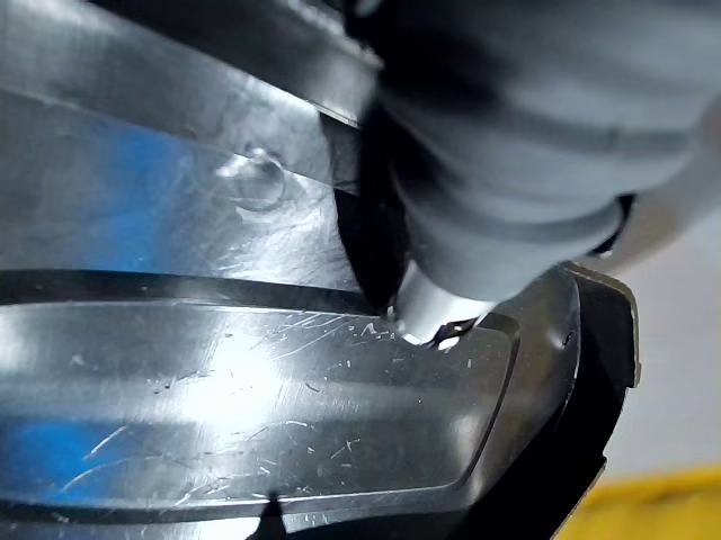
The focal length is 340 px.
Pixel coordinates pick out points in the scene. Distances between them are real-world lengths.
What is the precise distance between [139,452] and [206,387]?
36mm

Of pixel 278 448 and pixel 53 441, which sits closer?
pixel 53 441

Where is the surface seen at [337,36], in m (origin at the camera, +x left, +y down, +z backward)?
(0.012, -0.092, -0.128)

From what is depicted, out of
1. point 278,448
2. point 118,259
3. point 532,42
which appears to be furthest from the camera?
point 278,448

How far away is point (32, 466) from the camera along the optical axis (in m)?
0.123

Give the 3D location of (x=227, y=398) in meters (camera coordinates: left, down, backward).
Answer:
(0.062, 0.051, -0.147)

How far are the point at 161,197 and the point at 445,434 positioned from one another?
232mm

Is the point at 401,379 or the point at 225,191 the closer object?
the point at 225,191

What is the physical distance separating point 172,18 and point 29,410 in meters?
0.144

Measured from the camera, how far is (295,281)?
0.479 ft

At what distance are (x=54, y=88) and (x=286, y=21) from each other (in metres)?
0.078

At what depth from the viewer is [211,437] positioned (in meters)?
0.148

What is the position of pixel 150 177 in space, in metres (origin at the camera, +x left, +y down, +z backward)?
(0.078, -0.037, -0.121)

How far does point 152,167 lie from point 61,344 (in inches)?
2.78

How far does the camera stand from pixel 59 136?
0.354ft

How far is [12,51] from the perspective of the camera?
0.097 metres

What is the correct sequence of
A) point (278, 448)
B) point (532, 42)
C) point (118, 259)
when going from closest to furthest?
point (532, 42) → point (118, 259) → point (278, 448)

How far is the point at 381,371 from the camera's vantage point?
0.182 metres

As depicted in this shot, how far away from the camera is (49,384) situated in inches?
4.73

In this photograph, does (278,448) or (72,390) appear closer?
(72,390)

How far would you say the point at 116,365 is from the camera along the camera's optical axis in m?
0.128

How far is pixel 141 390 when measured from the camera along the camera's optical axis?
13.3 cm

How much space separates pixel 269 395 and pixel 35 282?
9.4 cm
